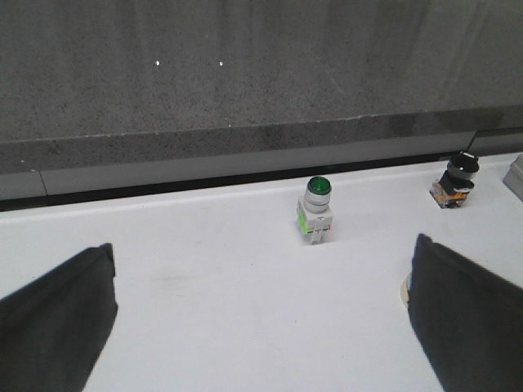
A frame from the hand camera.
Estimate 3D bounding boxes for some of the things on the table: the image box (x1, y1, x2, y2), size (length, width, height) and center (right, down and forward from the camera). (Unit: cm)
1. small bottle with black cap: [297, 176, 333, 244]; [3.5, 2.9, 8.2]; [5.7, 2.0, 44.0] cm

